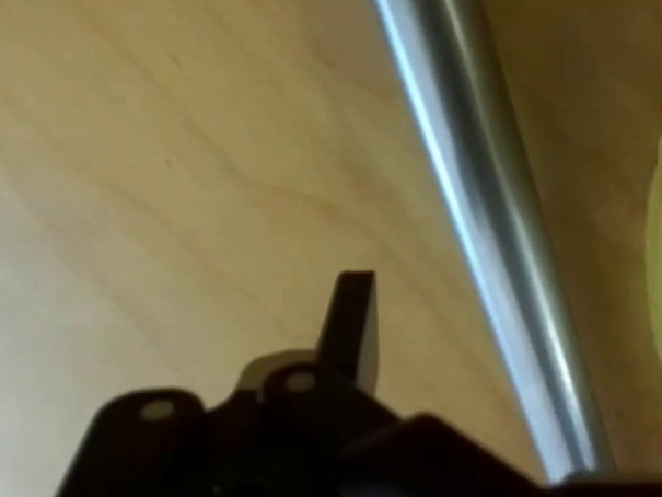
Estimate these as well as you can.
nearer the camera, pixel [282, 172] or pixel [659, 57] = pixel [659, 57]
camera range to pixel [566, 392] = 18.2 cm
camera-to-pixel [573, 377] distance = 18.1 cm
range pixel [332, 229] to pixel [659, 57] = 8.7 cm
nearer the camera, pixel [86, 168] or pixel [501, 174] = pixel [501, 174]
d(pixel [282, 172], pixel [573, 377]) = 8.4 cm
